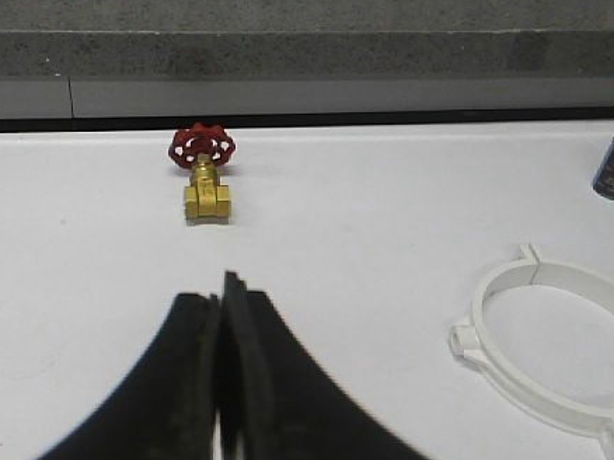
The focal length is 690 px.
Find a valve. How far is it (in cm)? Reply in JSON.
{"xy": [203, 147], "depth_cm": 53.6}
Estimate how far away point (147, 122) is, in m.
0.608
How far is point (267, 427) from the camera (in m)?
0.077
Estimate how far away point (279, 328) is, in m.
0.107
